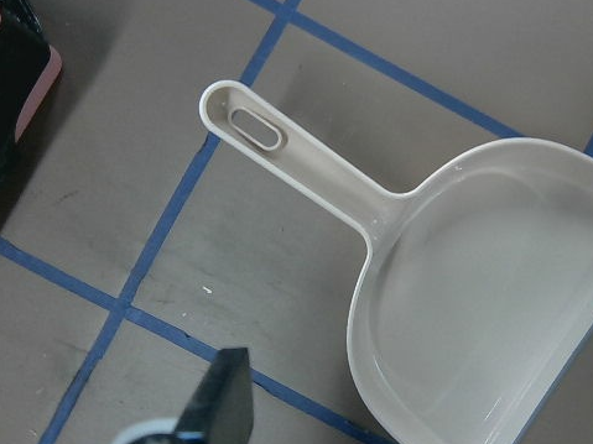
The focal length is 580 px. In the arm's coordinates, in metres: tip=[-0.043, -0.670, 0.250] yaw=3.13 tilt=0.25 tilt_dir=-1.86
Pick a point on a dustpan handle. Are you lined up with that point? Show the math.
Dustpan handle: at (296, 156)
Spot straight below the gripper: (383, 277)
Offset right in the image ≈ -0.054 m
Offset up in the image ≈ 0.077 m
Image right, in the arm's axes = (cos(yaw), sin(yaw)) = (cos(3.13), sin(3.13)) = (-1.000, 0.012)
Image up, in the arm's axes = (-sin(yaw), cos(yaw)) = (-0.012, -1.000)
Move = offset right · image right + offset up · image up = -0.054 · (-1.000, 0.012) + 0.077 · (-0.012, -1.000) = (0.053, -0.078) m
New position = tip + move = (-0.043, -0.670) + (0.053, -0.078) = (0.010, -0.748) m
Distance to move = √(0.053² + (-0.078)²) = 0.094 m
Lined up (within 0.02 m)? 0.094 ≥ 0.02, so no
